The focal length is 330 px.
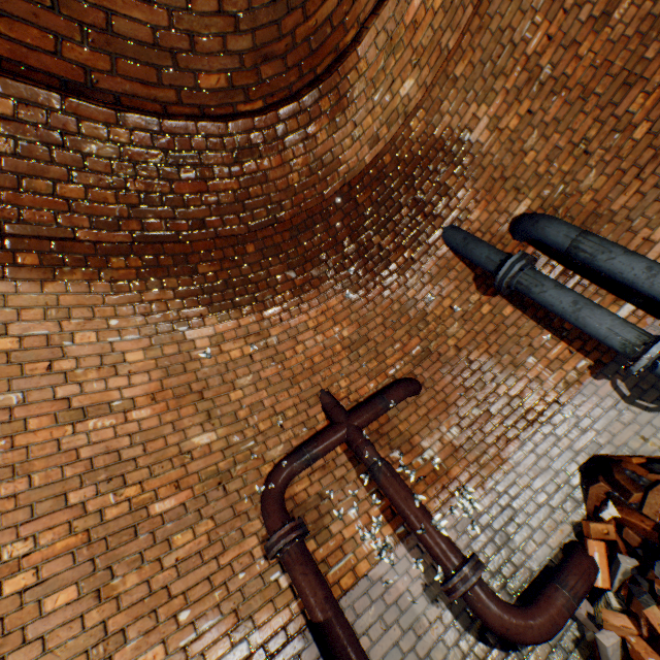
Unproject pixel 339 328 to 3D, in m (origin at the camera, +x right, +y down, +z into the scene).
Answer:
(0.11, -0.02, 3.73)

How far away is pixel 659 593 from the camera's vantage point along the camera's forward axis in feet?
6.93

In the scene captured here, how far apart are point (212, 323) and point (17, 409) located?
4.72 feet

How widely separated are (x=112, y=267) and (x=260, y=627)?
2.81 meters

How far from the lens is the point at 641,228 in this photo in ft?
11.0

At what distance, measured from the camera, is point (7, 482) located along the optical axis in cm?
212

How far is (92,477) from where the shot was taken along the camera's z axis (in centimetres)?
239

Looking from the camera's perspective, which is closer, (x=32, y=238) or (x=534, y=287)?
(x=32, y=238)

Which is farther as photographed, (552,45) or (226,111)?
(552,45)

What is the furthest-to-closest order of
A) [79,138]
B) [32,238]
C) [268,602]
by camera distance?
[268,602] → [32,238] → [79,138]

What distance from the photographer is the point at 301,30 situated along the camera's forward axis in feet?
7.14

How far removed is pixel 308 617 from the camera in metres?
2.48

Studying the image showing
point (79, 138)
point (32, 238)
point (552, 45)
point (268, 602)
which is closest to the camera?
point (79, 138)

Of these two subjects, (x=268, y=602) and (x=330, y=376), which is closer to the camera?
(x=268, y=602)

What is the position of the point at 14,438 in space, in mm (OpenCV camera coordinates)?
(-2079, 718, 2178)

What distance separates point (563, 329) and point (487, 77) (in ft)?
8.85

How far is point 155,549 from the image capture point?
2.42 meters

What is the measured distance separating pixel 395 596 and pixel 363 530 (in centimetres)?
52

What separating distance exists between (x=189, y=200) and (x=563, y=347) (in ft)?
12.9

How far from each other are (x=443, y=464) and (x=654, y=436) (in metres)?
1.91

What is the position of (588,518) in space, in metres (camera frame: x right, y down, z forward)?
(2.34, 1.70, 2.99)

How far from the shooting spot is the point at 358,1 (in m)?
2.31

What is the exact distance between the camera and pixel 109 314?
8.23ft
